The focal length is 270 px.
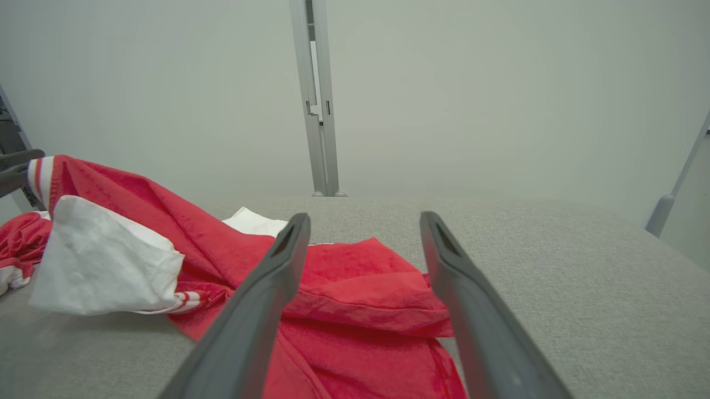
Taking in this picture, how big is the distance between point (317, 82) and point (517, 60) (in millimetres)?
481

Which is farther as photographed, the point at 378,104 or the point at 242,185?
the point at 242,185

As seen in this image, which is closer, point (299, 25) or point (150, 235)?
point (150, 235)

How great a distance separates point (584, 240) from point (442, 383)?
0.972ft

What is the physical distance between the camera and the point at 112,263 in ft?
0.747

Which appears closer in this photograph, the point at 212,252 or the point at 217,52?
the point at 212,252

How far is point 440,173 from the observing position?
771mm

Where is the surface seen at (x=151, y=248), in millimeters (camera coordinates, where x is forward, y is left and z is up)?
(232, 175, -43)

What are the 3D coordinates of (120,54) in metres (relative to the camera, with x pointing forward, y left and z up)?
(0.711, 0.633, 0.391)

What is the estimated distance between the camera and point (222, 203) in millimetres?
489

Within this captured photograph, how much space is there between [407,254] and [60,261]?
339mm

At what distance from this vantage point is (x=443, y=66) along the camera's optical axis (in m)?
0.654

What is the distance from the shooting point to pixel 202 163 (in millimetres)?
833

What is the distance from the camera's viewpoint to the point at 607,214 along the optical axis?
426 mm

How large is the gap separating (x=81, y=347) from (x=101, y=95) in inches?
33.08

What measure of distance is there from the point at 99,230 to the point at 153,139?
728mm

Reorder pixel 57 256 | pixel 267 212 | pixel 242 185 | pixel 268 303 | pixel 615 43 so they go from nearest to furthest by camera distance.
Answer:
1. pixel 268 303
2. pixel 57 256
3. pixel 267 212
4. pixel 615 43
5. pixel 242 185

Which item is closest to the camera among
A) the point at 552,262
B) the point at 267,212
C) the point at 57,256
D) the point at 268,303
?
the point at 268,303

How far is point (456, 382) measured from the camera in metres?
0.197

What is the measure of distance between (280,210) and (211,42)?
0.528 m

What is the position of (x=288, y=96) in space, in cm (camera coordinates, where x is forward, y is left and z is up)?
(72.1, 17.4, 27.1)

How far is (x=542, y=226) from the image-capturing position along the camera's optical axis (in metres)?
0.383

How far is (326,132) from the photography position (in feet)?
2.486
